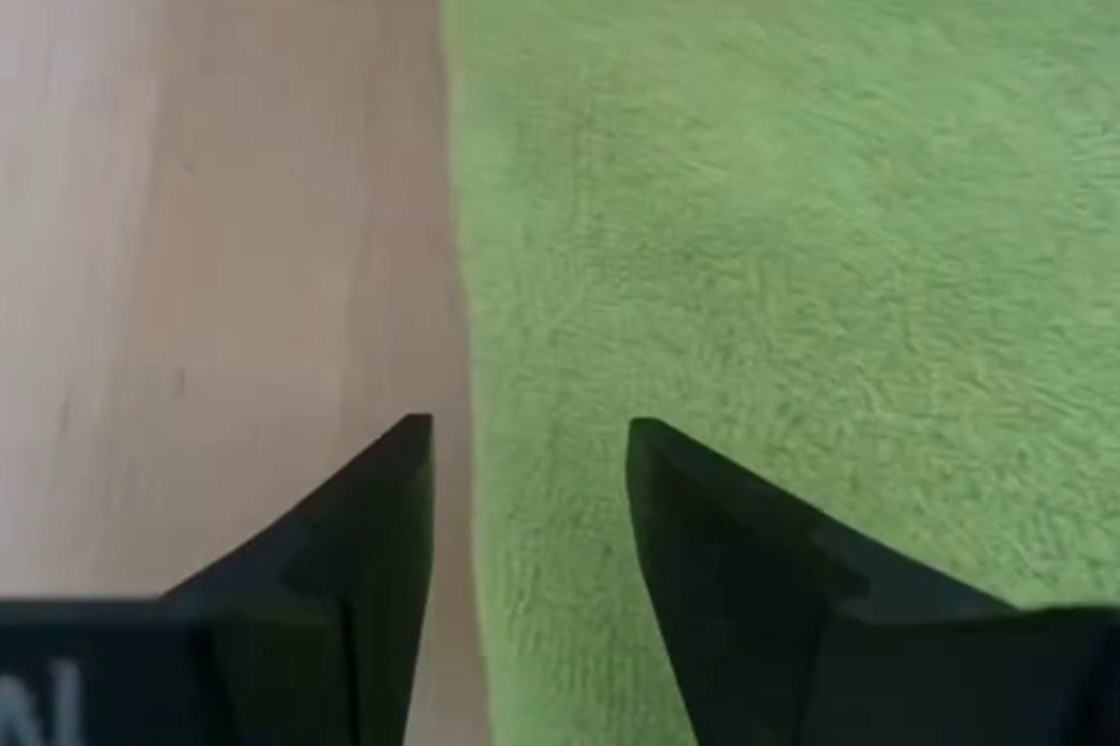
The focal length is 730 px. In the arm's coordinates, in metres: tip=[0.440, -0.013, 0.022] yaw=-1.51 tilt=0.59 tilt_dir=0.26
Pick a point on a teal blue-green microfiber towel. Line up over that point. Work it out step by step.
Teal blue-green microfiber towel: pixel (824, 157)
Where the gripper would land: (548, 472)
Gap right in the image ≈ 0.055 m
Gap up in the image ≈ 0.060 m
Image right, in the arm's axes = (cos(yaw), sin(yaw)) = (cos(-1.51), sin(-1.51)) = (0.061, -0.998)
Image up, in the arm's axes = (-sin(yaw), cos(yaw)) = (0.998, 0.061)
Move = gap right × image right + gap up × image up = 0.055 × (0.061, -0.998) + 0.060 × (0.998, 0.061) = (0.063, -0.051) m
Goal = tip + move = (0.440, -0.013) + (0.063, -0.051) = (0.503, -0.064) m
Distance to move = √(0.063² + (-0.051)²) = 0.081 m
Lined up before moving (within 0.02 m)? 0.081 ≥ 0.02, so no
